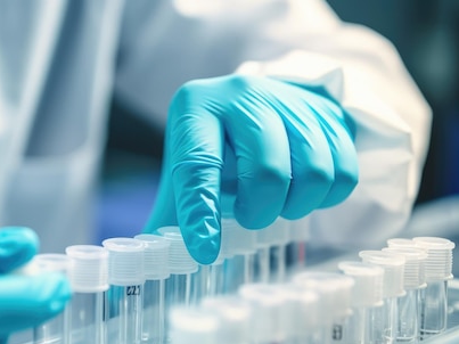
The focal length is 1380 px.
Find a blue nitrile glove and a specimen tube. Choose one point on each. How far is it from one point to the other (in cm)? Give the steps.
Blue nitrile glove: at (251, 157), depth: about 63.7 cm
Specimen tube: at (88, 313), depth: about 61.0 cm
Offset across the image: about 10.2 cm
Depth offset = 63.7 - 61.0 = 2.7 cm
Straight-line distance = sqrt(offset across the image^2 + depth offset^2) = sqrt(10.2^2 + 2.7^2) = 10.6 cm
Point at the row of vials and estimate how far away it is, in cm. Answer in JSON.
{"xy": [142, 297], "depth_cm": 61.9}
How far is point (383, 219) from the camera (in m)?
0.776
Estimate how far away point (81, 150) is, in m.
0.840
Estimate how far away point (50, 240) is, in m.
0.851
